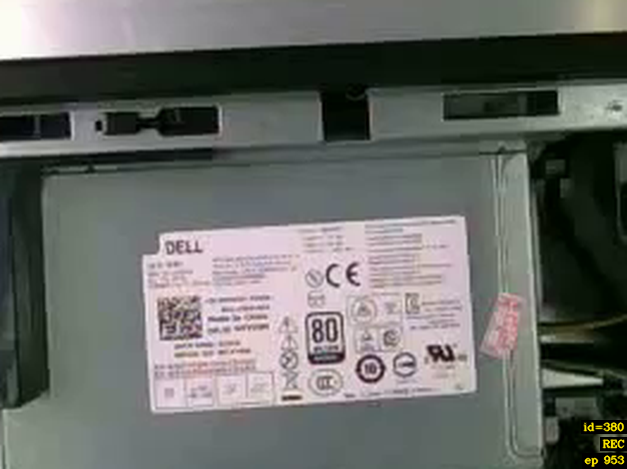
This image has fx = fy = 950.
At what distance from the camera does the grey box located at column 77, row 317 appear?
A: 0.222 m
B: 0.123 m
A
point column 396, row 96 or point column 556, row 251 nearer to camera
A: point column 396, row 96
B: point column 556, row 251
A
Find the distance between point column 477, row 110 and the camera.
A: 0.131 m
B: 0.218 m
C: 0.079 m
B
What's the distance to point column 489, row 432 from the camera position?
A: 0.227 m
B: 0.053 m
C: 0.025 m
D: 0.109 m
A
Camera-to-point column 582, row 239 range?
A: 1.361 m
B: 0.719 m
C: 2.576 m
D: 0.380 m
D
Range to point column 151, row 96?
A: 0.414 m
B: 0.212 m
B
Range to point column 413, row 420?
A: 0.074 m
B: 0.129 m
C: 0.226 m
C
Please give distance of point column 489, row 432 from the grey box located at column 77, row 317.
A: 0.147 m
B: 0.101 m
B
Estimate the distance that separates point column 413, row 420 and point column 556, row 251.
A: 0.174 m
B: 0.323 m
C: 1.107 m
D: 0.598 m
A
